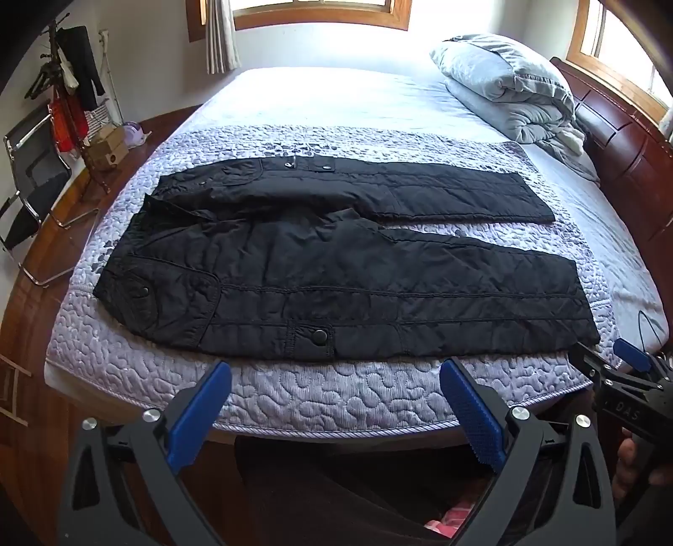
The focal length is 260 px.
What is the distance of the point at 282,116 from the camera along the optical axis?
0.735 m

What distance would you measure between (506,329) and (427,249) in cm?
17.6

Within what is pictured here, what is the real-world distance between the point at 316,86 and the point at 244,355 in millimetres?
1219

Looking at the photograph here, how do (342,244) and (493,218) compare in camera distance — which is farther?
(493,218)

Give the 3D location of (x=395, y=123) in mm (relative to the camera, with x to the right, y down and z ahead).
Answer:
(205, -557, 746)

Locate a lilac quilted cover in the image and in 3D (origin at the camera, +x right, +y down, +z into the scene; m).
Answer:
(295, 391), at (-0.048, 0.123, 0.281)

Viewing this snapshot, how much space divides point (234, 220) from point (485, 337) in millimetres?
421

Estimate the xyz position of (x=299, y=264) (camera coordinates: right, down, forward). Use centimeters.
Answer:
(-5.0, -2.8, 35.0)

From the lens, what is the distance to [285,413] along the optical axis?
26.9 cm

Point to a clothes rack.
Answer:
(54, 45)

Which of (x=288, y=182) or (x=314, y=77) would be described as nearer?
(x=288, y=182)

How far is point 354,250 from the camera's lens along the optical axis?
14.27 inches

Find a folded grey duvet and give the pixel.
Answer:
[505,84]

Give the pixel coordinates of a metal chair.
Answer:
[30,189]

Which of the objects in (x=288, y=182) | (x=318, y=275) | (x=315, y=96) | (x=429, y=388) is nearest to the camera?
(x=429, y=388)

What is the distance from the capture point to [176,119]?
1.827 m

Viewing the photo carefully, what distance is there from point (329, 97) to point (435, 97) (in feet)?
1.953

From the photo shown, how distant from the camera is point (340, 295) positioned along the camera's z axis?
333 mm

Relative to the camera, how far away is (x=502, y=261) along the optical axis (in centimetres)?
38.7

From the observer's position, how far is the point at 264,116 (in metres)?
0.729

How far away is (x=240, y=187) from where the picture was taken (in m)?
0.404

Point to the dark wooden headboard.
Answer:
[623, 139]
